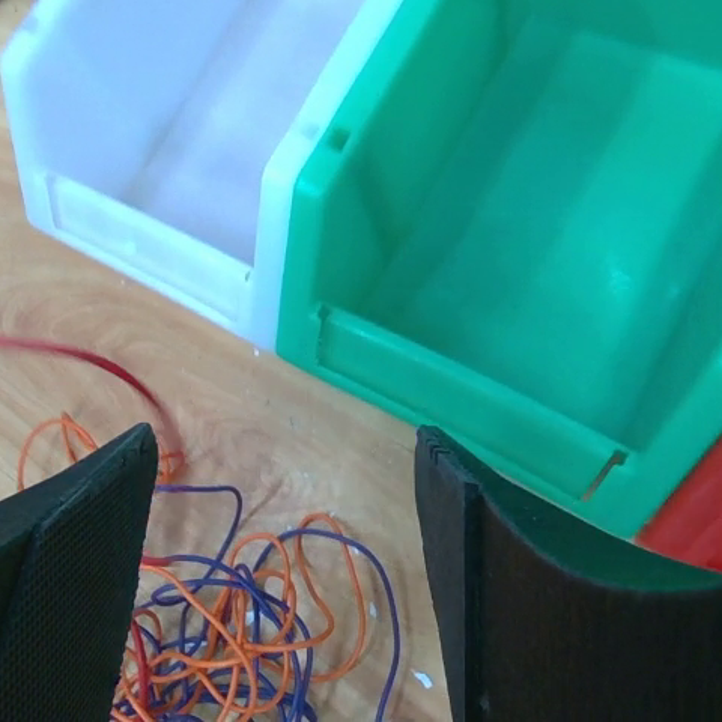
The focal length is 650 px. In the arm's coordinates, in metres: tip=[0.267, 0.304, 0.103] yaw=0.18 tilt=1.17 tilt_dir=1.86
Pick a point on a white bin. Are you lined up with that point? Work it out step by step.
White bin: at (175, 97)
Where the gripper would land if it went straight down: (356, 482)
Gap right in the picture ~ -0.075 m
Gap up in the picture ~ 0.165 m
Picture right, in the arm's axes = (cos(yaw), sin(yaw)) = (cos(0.18), sin(0.18)) = (0.984, 0.179)
Picture up, in the arm's axes = (-sin(yaw), cos(yaw)) = (-0.179, 0.984)
Move = gap right * picture right + gap up * picture up = -0.075 * (0.984, 0.179) + 0.165 * (-0.179, 0.984) = (-0.103, 0.149) m
Goal = tip + move = (0.267, 0.304) + (-0.103, 0.149) = (0.164, 0.453) m
Length of the move = sqrt((-0.103)**2 + 0.149**2) = 0.181 m
Lined up (within 0.02 m)? 0.181 >= 0.02, so no
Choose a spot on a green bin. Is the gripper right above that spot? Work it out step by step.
Green bin: at (578, 181)
Where the gripper would land if it went straight down: (356, 482)
Gap right in the picture ~ 0.084 m
Gap up in the picture ~ 0.106 m
Picture right, in the arm's axes = (cos(yaw), sin(yaw)) = (cos(0.18), sin(0.18)) = (0.984, 0.179)
Picture up, in the arm's axes = (-sin(yaw), cos(yaw)) = (-0.179, 0.984)
Move = gap right * picture right + gap up * picture up = 0.084 * (0.984, 0.179) + 0.106 * (-0.179, 0.984) = (0.064, 0.119) m
Goal = tip + move = (0.267, 0.304) + (0.064, 0.119) = (0.331, 0.423) m
Length of the move = sqrt(0.064**2 + 0.119**2) = 0.135 m
Lined up (within 0.02 m)? 0.135 >= 0.02, so no
